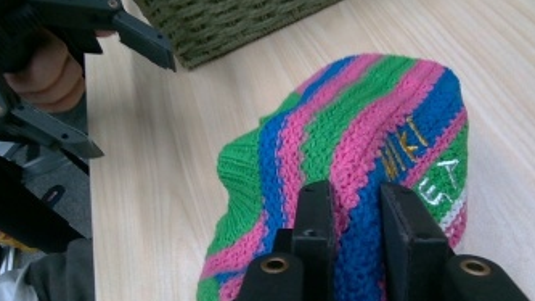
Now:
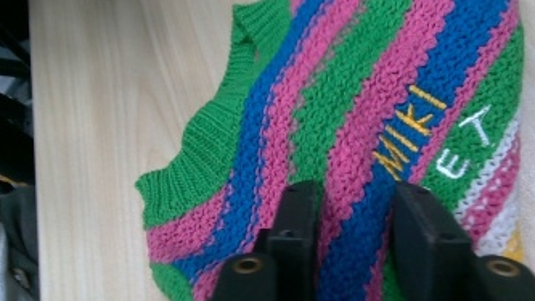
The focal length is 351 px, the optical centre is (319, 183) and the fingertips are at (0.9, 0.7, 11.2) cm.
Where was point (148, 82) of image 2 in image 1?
[178, 189]
